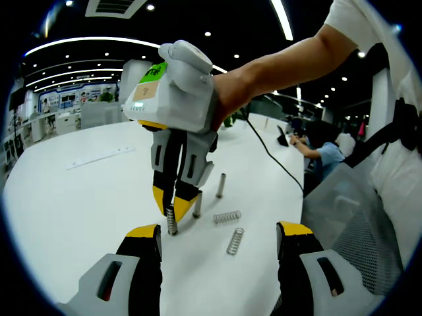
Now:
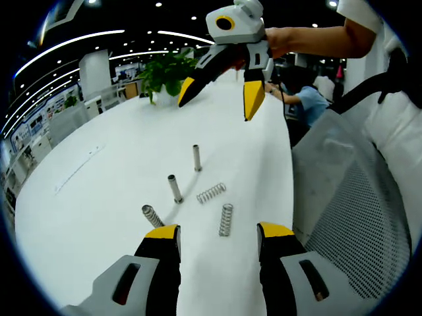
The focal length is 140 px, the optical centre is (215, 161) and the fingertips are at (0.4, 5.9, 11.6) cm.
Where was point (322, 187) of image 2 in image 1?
[327, 241]
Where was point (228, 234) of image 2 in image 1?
[235, 253]
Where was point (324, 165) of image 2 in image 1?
[333, 221]
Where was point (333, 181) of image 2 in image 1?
[337, 235]
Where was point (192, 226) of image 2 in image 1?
[204, 241]
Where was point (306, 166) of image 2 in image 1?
[314, 220]
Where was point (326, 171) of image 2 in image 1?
[334, 227]
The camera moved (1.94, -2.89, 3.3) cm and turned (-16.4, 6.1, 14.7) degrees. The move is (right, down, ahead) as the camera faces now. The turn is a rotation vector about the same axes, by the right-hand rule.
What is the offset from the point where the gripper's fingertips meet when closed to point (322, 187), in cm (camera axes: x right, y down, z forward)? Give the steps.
In image 1: (327, 241)
Lens distortion: too large to triangulate
Depth by eye: about 21.1 cm
Right of the camera: about 20.8 cm
Down from the camera: about 5.1 cm
From the fingertips = (right, down, depth) - fingertips = (20.8, 5.1, 21.1) - (0.4, 5.9, 11.6) = (20.4, -0.8, 9.5) cm
Is that point where the fingertips would close? no
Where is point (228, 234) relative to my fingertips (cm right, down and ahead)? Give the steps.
In image 1: (235, 253)
Lens distortion: too large to triangulate
Depth by eye: about 18.3 cm
Right of the camera: about 1.8 cm
Down from the camera: about 10.6 cm
From the fingertips = (right, down, depth) - fingertips = (1.8, 10.6, 18.3) - (0.4, 5.9, 11.6) = (1.4, 4.7, 6.7) cm
Is that point where the fingertips would close? no
